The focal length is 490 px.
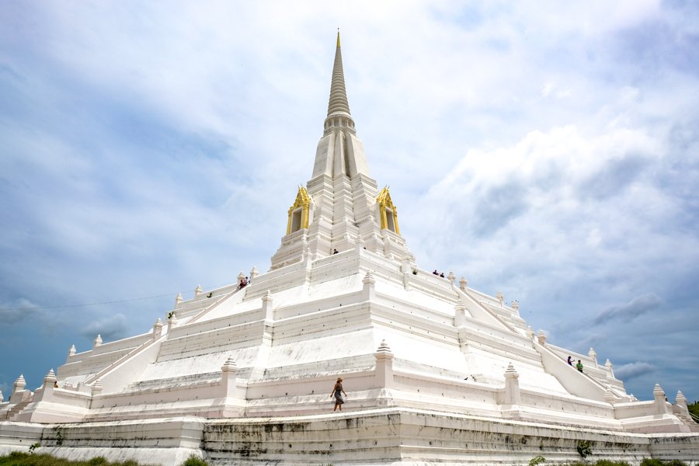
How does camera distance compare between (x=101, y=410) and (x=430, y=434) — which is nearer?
(x=430, y=434)

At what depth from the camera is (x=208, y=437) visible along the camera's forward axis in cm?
1521

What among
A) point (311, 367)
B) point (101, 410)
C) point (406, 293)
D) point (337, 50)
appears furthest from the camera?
point (337, 50)

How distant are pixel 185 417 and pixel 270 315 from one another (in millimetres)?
10013

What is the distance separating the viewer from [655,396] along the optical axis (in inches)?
923

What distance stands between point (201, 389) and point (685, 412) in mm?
24989

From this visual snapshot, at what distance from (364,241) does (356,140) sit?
14163 mm

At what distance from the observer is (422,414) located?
1227 centimetres

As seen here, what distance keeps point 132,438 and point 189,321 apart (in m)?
14.9

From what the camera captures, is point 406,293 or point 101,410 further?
point 406,293

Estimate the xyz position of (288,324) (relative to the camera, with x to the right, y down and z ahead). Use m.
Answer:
(-2.99, 4.47, 24.11)

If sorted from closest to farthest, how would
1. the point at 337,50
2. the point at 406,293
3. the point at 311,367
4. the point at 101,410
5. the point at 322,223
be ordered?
the point at 311,367, the point at 101,410, the point at 406,293, the point at 322,223, the point at 337,50

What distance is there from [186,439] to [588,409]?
18673 millimetres

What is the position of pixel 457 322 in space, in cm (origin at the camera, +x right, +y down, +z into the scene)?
(566, 472, 2591)

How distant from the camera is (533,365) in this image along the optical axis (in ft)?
93.9

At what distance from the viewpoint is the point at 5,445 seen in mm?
18828

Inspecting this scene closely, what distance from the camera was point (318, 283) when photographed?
29.0 meters

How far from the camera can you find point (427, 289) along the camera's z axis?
31797mm

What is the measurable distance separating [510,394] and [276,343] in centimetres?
1094

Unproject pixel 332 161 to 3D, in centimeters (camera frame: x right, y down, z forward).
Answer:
(-164, -673, 4612)

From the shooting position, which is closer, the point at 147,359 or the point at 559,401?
the point at 559,401

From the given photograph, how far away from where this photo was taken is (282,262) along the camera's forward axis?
125 feet

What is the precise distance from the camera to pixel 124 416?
22.1 metres
